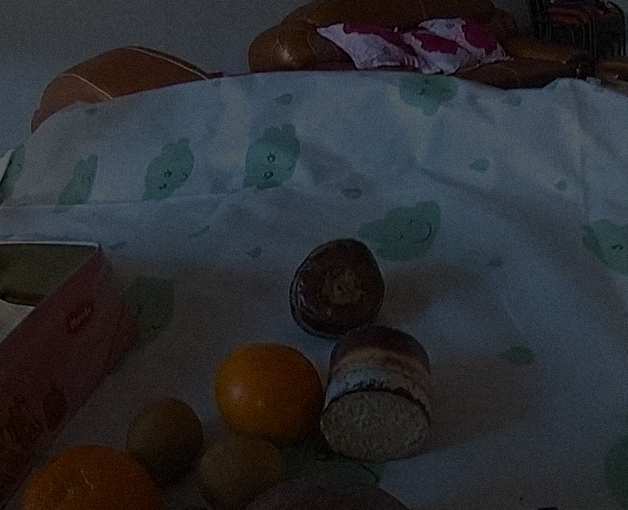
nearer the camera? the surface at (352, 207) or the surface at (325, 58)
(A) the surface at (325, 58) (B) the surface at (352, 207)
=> (B)
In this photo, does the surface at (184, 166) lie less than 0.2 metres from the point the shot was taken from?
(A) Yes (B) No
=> (B)
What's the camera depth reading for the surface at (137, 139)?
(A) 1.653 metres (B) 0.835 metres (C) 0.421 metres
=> (C)
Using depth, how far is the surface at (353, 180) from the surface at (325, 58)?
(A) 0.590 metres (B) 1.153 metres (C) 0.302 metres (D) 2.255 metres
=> (D)
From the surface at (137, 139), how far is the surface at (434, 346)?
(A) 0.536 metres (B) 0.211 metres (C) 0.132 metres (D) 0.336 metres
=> (D)
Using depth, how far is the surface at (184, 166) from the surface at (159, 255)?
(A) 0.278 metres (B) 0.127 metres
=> (B)
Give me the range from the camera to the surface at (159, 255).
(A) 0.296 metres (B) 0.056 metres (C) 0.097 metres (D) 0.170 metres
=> (A)
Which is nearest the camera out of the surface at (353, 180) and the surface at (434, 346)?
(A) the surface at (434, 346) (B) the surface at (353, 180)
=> (A)
